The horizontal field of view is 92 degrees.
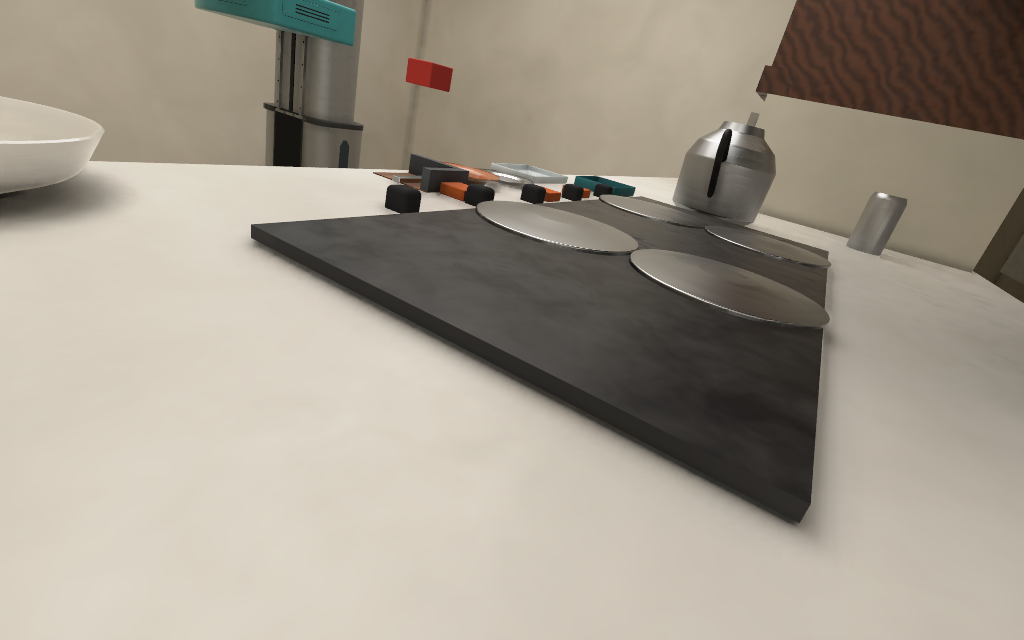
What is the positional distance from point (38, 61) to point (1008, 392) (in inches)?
119.15

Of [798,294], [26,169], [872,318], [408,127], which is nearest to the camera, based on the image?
[26,169]

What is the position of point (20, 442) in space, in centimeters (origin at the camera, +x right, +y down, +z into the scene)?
(-18.4, 4.6, 18.7)

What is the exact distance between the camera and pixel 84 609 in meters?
0.14

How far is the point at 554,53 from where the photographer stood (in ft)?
10.02

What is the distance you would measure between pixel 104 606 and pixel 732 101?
3.04 m

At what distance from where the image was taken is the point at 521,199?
0.92m

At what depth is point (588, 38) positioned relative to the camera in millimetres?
2926

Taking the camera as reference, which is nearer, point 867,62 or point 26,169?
point 26,169

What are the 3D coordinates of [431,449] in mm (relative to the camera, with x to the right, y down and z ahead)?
(-38, 61, 234)

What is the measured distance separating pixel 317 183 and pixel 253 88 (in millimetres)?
2570

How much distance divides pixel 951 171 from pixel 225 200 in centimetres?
186.4

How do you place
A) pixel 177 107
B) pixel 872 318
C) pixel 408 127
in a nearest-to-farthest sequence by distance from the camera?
pixel 872 318, pixel 177 107, pixel 408 127

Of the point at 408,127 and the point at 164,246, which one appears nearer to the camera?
the point at 164,246

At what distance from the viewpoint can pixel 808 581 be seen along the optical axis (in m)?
0.21

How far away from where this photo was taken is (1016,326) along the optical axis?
84.9cm

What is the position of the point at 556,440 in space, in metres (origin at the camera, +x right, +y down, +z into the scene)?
(0.023, 0.063, 0.262)

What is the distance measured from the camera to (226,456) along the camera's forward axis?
7.97 inches

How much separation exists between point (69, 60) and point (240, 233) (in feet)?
8.15

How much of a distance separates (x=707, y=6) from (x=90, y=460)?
314.1 centimetres

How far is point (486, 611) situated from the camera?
166mm

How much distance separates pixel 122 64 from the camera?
2210mm

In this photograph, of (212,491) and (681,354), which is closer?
(212,491)
